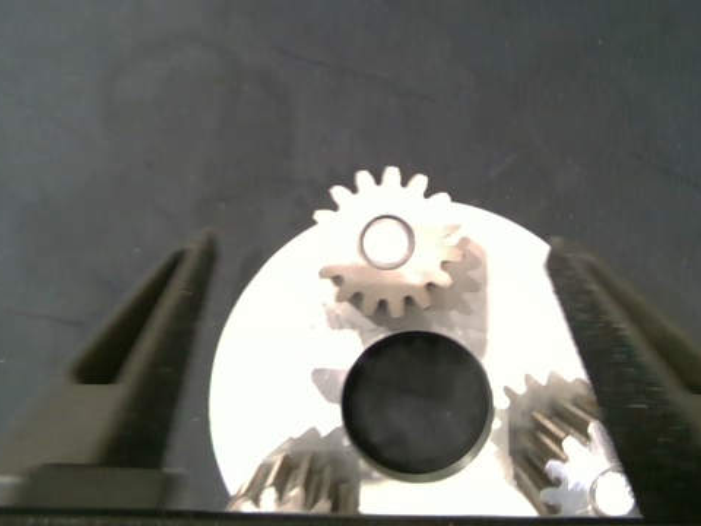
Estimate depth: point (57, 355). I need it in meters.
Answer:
The depth is 0.167 meters.
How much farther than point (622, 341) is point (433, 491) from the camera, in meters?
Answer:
Around 0.061 meters, I think.
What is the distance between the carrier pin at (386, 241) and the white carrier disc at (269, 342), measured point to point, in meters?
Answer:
The distance is about 0.050 meters.
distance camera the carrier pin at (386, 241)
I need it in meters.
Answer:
I'd estimate 0.148 meters.
